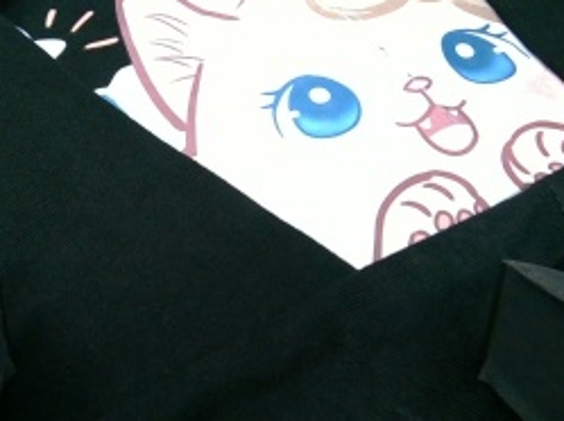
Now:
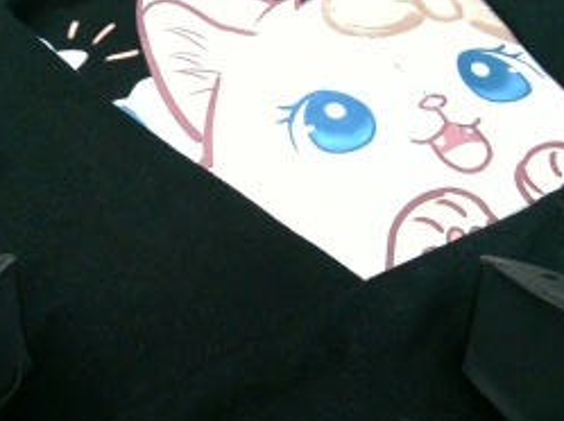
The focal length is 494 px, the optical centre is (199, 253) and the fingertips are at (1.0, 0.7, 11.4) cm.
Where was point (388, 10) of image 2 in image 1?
out of view
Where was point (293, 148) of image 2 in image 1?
[277, 134]
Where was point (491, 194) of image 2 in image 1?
[478, 176]
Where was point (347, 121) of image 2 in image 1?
[332, 105]
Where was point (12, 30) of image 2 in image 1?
out of view
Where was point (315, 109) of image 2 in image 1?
[300, 94]
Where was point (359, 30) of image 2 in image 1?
[341, 12]
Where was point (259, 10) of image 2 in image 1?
out of view
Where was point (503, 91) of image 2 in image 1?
[489, 71]
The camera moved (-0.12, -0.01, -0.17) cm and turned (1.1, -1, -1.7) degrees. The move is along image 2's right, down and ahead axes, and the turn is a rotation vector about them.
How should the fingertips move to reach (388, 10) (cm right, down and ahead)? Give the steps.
Match in image 1: out of view, so can't triangulate
Depth ≈ 14.7 cm
Right of the camera = (x - centre x) * depth / focal length = (388 - 199) * 14.7 / 494 = 5.6 cm
Down from the camera = (y - centre y) * depth / focal length = (10 - 253) * 14.7 / 494 = -7.2 cm
From the fingertips = (right, down, depth) - fingertips = (5.6, -7.2, 14.7) - (1.0, 0.7, 11.4) = (4.6, -7.9, 3.3) cm
Is that point where the fingertips would close? no
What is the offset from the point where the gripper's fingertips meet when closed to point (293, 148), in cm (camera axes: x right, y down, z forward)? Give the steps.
Match in image 1: (277, 134)
Lens distortion: small
With the camera's turn undone = (277, 134) rotated by (-1.1, 1, 1.7) degrees = (289, 146)
Parallax in x = 289 - 293 = -4 px, too small to triangulate
Depth ≈ 12.3 cm
Right of the camera = (x - centre x) * depth / focal length = (293 - 199) * 12.3 / 494 = 2.3 cm
Down from the camera = (y - centre y) * depth / focal length = (148 - 253) * 12.3 / 494 = -2.6 cm
From the fingertips = (right, down, depth) - fingertips = (2.3, -2.6, 12.3) - (1.0, 0.7, 11.4) = (1.3, -3.3, 0.9) cm
Is that point where the fingertips would close? no
